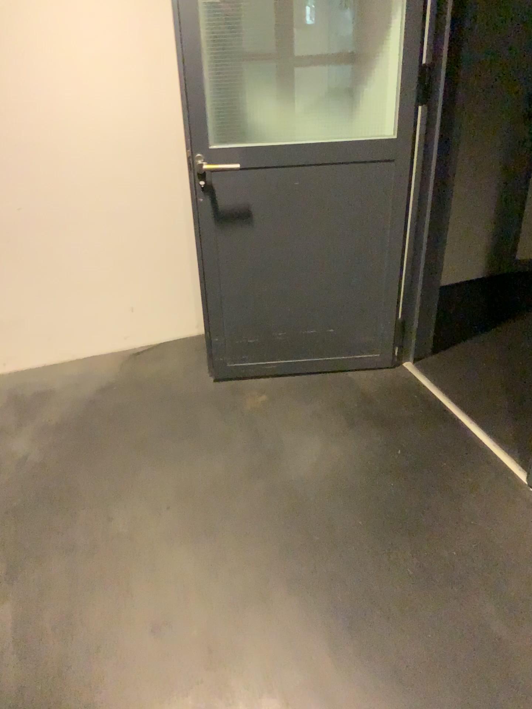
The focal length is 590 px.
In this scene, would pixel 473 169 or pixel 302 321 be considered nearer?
pixel 302 321

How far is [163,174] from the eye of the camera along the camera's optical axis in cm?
274

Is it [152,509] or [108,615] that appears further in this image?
[152,509]

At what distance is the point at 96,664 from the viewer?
159 centimetres

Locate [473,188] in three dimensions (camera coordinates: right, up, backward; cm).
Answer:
(118, 90, -334)

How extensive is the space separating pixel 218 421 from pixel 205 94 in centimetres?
129

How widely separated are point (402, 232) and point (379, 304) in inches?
13.5

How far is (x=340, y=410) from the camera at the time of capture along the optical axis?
2525mm

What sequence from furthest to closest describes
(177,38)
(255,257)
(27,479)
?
(255,257) > (27,479) > (177,38)

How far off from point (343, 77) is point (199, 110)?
21.3 inches

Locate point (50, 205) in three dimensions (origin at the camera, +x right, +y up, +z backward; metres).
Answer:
(-0.96, 0.63, -2.63)

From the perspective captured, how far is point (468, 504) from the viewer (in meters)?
2.02

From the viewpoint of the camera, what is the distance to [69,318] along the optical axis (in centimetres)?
291

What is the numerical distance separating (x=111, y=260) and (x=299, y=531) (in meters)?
1.61

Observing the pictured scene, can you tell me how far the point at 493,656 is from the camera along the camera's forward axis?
1559 mm

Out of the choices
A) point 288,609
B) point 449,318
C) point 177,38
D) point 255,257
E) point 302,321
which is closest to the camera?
point 288,609

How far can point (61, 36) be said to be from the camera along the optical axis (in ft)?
7.70

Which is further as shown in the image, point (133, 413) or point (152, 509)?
point (133, 413)

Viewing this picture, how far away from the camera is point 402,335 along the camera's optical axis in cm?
278

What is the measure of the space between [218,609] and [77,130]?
1984 millimetres

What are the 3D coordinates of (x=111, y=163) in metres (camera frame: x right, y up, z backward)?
(-0.69, 0.82, -2.63)

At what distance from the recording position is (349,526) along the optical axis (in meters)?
1.96

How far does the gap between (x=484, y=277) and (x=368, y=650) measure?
8.49 feet
